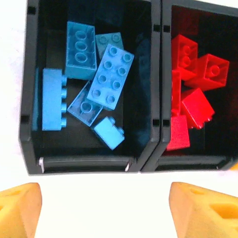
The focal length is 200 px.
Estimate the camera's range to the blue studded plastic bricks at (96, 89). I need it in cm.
19.6 cm
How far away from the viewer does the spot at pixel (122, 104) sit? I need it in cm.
25.0 cm
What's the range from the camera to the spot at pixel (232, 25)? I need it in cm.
23.0 cm
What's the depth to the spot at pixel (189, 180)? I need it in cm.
27.9 cm
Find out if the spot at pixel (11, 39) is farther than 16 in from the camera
no
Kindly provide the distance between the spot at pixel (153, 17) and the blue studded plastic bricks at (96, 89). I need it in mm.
85 mm
